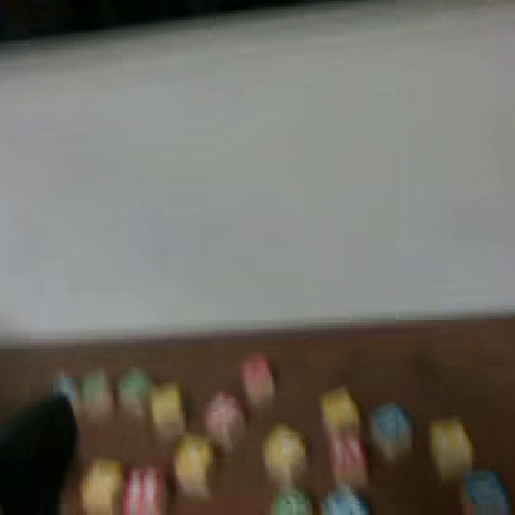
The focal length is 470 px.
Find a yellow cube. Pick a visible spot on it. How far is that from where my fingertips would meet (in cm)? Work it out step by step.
Where the fingertips would meet: at (299, 425), depth ≈ 9.5 cm
Yellow cube: at (452, 449), depth ≈ 44.2 cm
Forward = object depth - fingertip depth = 44.2 - 9.5 = 34.7 cm
Right of the fingertips ≈ 14.6 cm
Down from the fingertips ≈ 15.2 cm
Straight-line distance = √(forward² + right² + down²) = √(34.7² + 14.6² + 15.2²) = 40.6 cm
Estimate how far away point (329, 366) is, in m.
0.575
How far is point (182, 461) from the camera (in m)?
0.454
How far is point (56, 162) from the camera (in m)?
0.541
